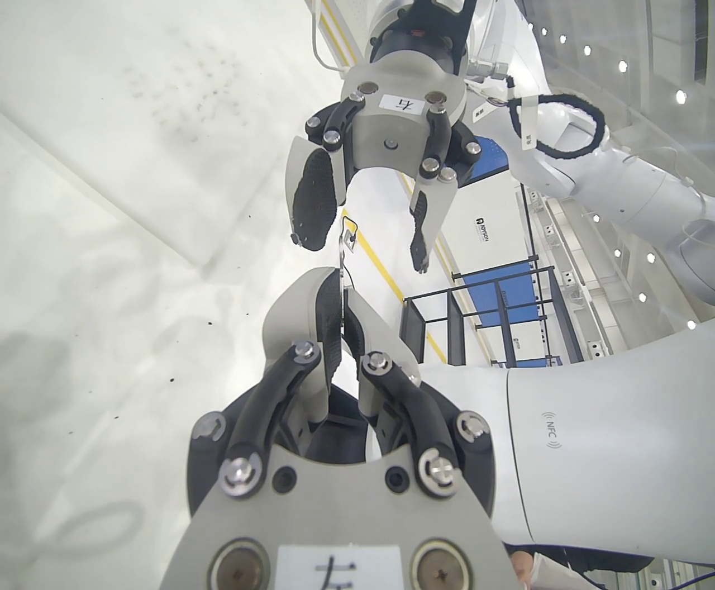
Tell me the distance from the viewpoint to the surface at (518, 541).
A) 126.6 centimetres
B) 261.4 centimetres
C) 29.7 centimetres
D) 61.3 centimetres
C
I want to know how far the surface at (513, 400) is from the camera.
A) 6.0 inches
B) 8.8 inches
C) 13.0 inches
C
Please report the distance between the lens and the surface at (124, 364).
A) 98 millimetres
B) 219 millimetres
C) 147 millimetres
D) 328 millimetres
C
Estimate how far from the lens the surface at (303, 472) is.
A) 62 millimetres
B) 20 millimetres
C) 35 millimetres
A
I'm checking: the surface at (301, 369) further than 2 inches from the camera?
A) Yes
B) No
A
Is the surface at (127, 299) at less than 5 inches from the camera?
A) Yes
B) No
B
